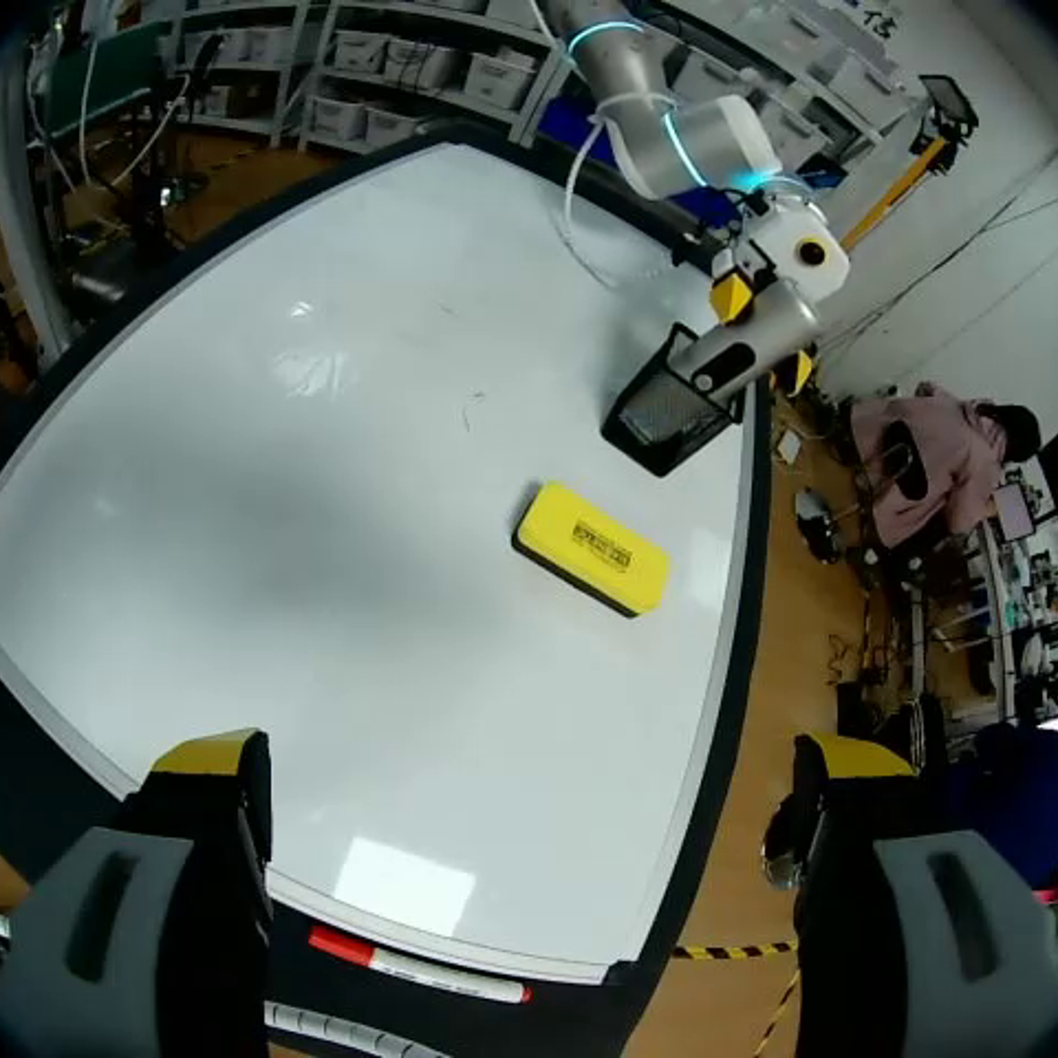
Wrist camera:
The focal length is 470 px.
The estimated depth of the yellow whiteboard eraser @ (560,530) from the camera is 30.8 cm.
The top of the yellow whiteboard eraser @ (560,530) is 2.4 cm above the table.
